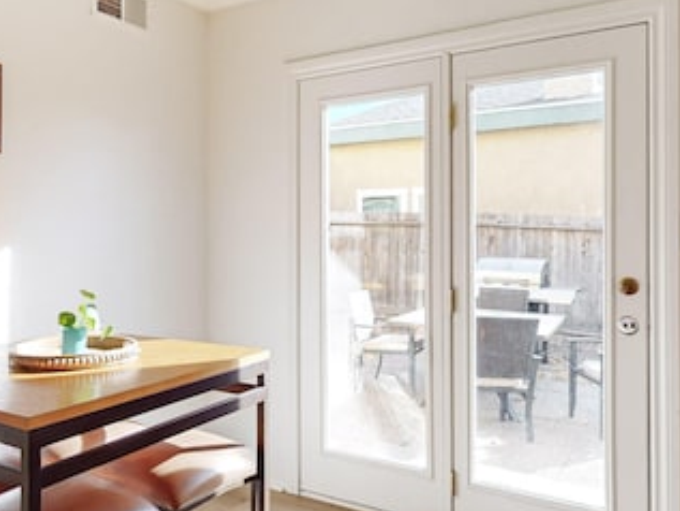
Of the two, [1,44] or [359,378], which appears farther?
[359,378]

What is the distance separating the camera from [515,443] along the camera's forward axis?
2.45 metres

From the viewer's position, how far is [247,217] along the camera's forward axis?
10.1 feet

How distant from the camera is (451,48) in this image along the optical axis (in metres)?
2.47

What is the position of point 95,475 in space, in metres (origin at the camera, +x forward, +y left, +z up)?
(1.59, 0.64, -0.57)

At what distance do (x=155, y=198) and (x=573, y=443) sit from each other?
2106mm

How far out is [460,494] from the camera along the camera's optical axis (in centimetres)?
255

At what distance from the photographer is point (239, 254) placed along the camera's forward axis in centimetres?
310

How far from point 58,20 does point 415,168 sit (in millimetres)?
1589

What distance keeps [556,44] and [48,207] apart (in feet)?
6.82

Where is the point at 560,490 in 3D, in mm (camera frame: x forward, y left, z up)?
(2366, -844, -896)

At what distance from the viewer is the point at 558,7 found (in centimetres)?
226

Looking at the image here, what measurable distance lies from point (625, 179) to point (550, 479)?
3.87 ft

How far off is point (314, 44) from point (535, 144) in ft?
3.81

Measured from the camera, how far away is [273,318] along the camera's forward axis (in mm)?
3003

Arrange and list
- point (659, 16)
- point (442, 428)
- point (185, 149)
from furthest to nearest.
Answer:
point (185, 149), point (442, 428), point (659, 16)

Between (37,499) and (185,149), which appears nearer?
(37,499)

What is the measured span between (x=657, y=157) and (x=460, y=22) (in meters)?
0.94

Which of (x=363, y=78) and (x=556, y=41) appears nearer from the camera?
(x=556, y=41)

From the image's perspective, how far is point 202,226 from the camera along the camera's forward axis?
125 inches

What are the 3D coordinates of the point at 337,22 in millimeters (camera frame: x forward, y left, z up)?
(2772, 14, 1088)

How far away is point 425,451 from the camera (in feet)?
8.65

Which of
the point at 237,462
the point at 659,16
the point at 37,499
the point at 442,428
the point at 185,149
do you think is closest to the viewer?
the point at 37,499
